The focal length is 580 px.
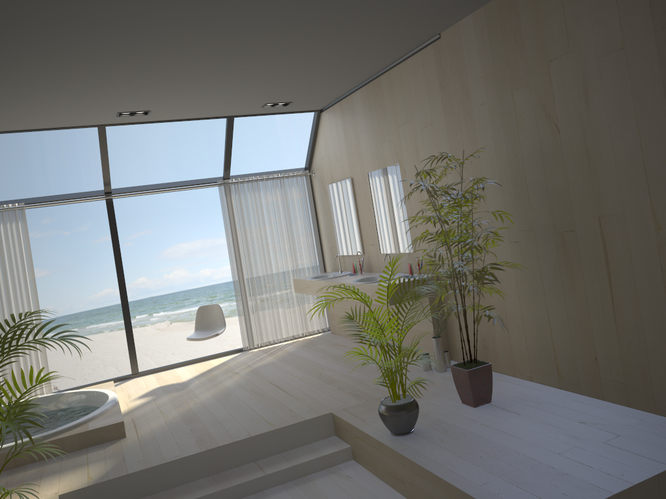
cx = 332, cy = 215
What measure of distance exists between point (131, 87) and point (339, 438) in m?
3.25

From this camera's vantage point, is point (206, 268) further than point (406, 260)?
Yes

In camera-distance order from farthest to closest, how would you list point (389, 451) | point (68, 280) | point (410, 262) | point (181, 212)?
point (181, 212)
point (68, 280)
point (410, 262)
point (389, 451)

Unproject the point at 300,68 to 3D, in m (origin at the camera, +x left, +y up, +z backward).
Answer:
(0.29, 1.28, -5.02)

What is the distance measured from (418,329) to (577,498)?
9.18 ft

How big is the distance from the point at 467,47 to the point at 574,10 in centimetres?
102

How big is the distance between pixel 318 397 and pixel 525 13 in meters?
3.25

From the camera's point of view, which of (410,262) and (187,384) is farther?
(187,384)

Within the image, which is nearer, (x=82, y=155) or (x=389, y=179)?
(x=389, y=179)

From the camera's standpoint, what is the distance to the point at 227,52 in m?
4.28

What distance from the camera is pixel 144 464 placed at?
12.4ft

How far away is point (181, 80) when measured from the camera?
4832mm

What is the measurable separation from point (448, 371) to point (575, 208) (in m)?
1.88

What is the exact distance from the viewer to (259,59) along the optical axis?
458 centimetres

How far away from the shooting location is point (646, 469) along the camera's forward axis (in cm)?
271

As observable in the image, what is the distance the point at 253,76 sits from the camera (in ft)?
16.6

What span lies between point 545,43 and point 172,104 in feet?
11.4

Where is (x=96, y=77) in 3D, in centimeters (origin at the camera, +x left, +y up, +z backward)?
(180, 105, -439)

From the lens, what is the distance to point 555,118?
3687mm

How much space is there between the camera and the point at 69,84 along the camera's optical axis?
4460 mm

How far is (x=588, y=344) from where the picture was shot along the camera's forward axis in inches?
145

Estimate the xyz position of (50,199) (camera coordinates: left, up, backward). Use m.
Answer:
(3.09, 0.17, -6.30)

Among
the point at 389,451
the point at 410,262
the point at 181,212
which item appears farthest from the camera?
the point at 181,212
